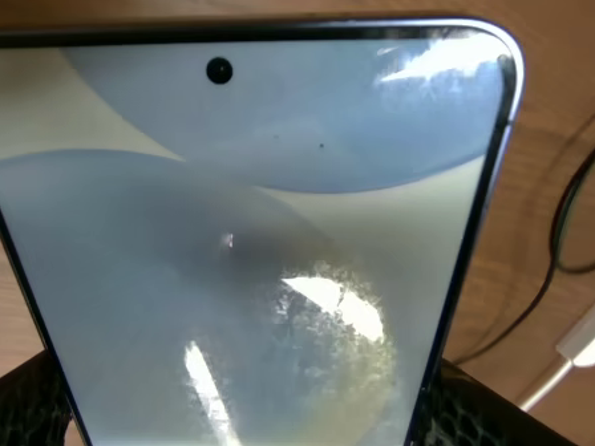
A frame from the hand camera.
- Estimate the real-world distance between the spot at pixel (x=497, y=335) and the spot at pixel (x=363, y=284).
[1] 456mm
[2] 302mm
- 1
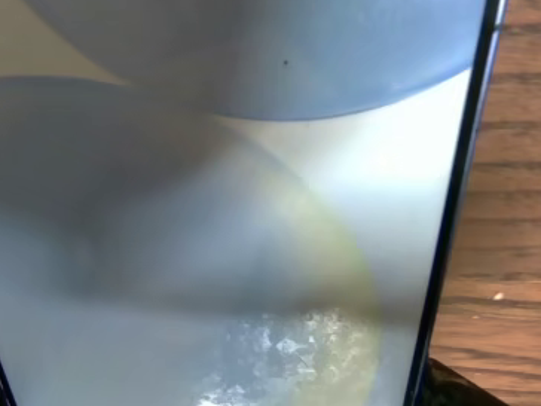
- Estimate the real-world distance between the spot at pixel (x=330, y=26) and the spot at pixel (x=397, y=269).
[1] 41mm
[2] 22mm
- 1
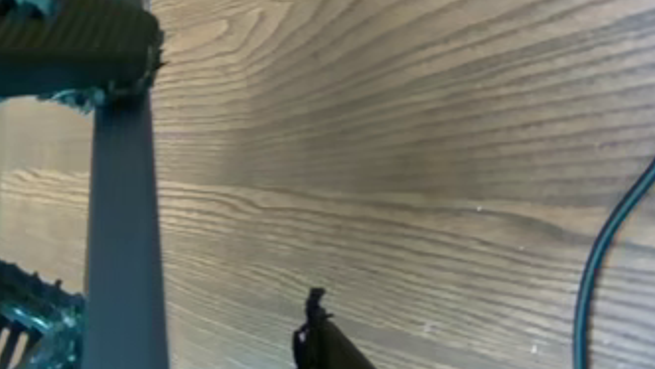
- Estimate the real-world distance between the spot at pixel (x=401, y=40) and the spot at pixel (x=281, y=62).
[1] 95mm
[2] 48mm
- 1
